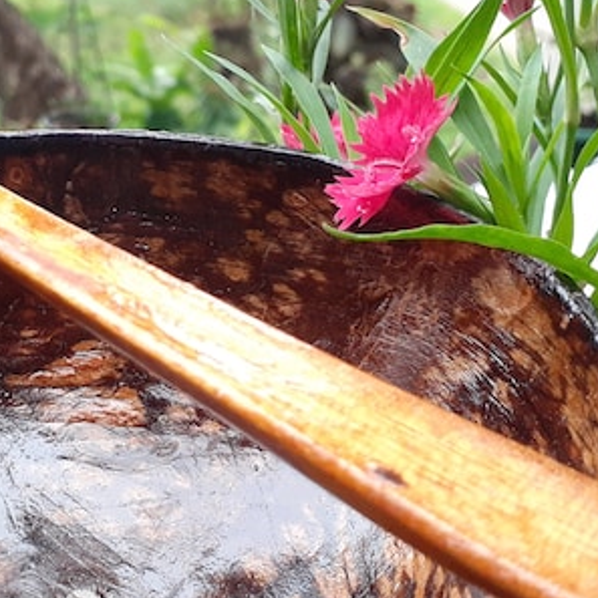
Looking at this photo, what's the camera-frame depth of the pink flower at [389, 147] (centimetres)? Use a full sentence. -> From the lens, the pink flower at [389, 147] is about 30.9 cm away.
